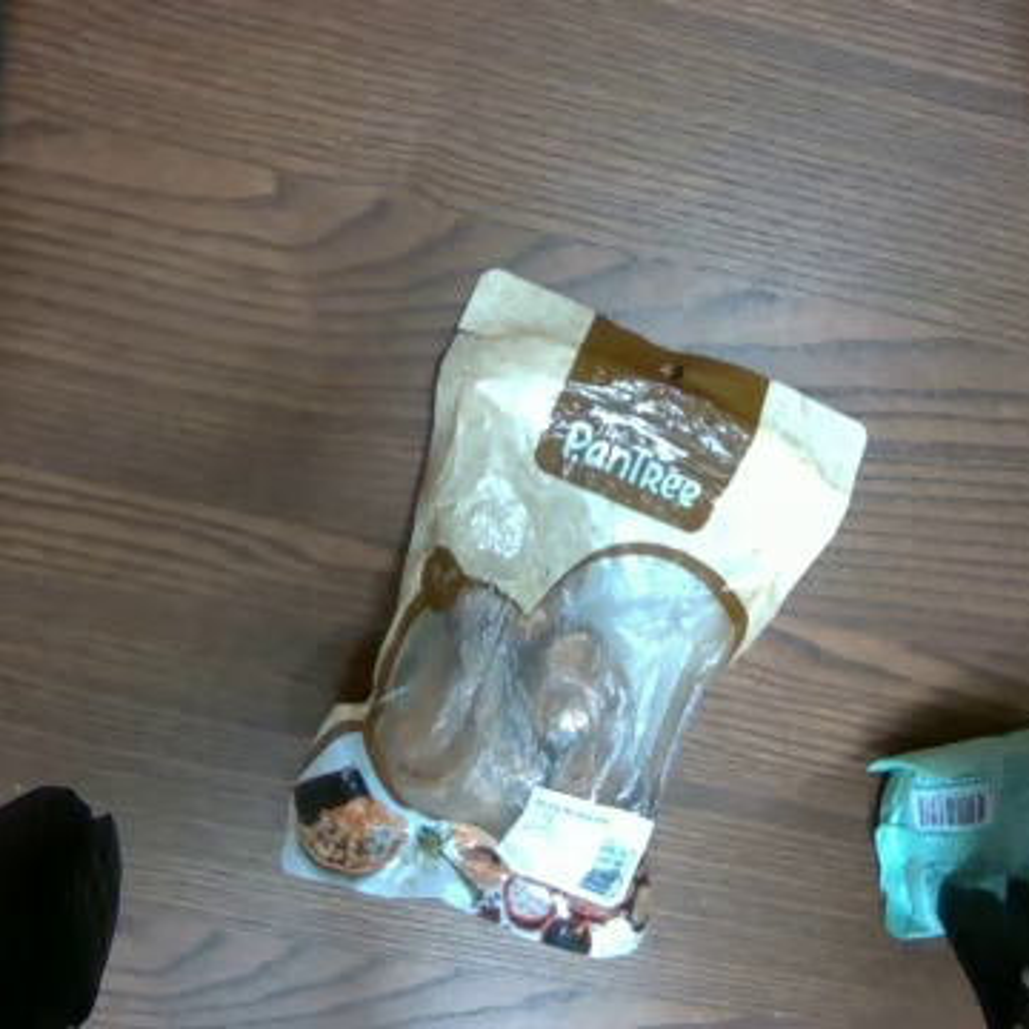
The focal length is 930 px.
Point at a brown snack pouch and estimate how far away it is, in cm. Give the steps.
Pixel: (638, 473)
Endpoints: (456, 904), (676, 356)
Span in the image = √((676 − 456)² + (904 − 356)²) = 591 px
True span ≈ 21.4 cm
Distance = focal length × true span ÷ span in the image = 930 × 21.4 ÷ 591 = 33.7 cm
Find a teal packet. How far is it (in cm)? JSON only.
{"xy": [981, 796], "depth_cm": 35.0}
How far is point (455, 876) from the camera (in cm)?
33.3
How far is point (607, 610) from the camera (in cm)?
33.5
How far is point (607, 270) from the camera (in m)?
0.344
